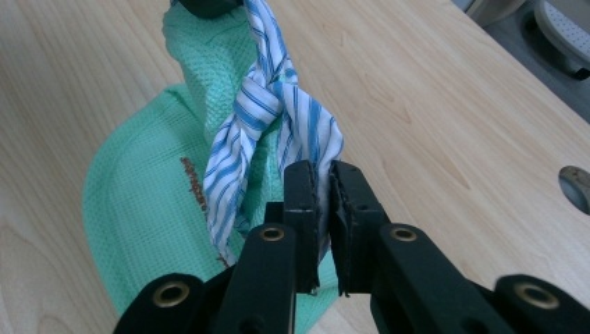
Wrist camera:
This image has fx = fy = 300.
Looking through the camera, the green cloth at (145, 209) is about 17.8 cm away.
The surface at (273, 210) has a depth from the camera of 8.3 cm.
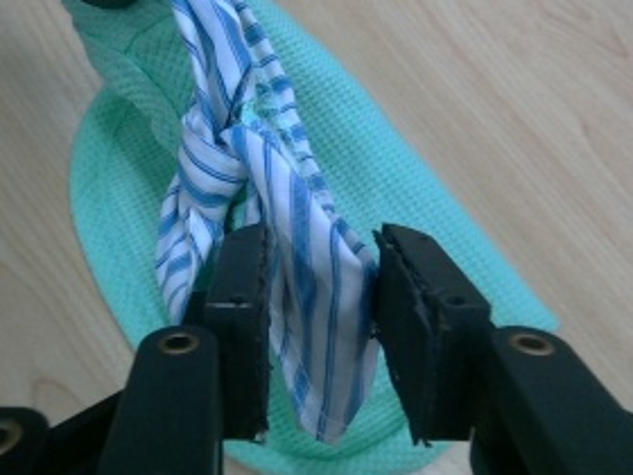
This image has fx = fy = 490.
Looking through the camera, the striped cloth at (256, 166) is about 9.4 cm away.
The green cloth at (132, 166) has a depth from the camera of 17.1 cm.
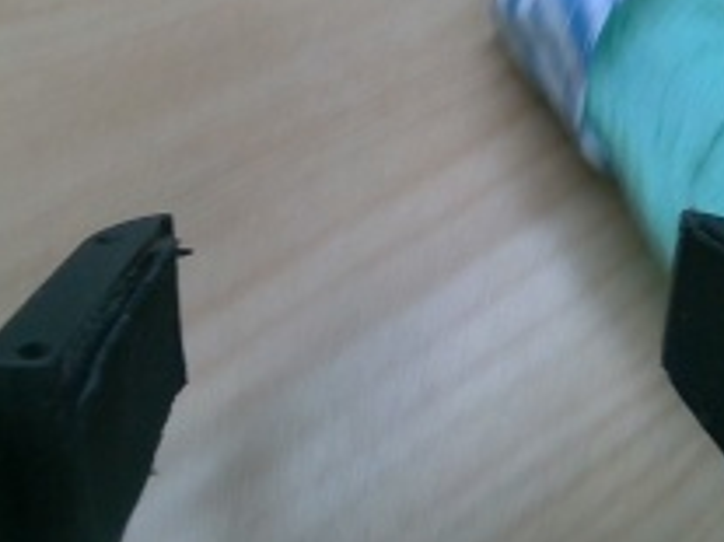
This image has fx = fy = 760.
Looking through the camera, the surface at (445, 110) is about 17.1 cm away.
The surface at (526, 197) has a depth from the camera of 16.2 cm.
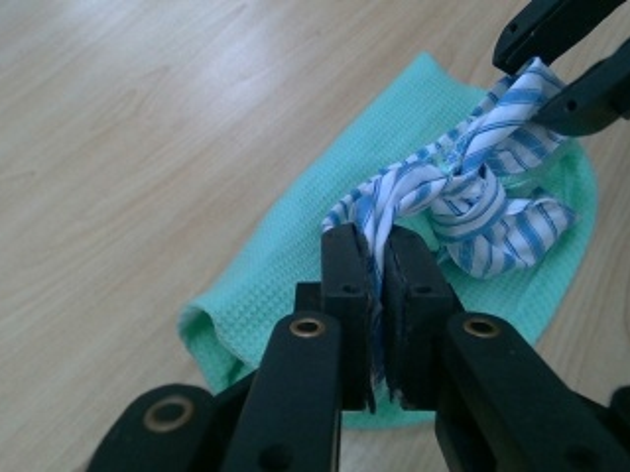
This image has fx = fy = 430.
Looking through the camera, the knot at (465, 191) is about 13.9 cm away.
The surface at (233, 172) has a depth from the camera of 21.7 cm.
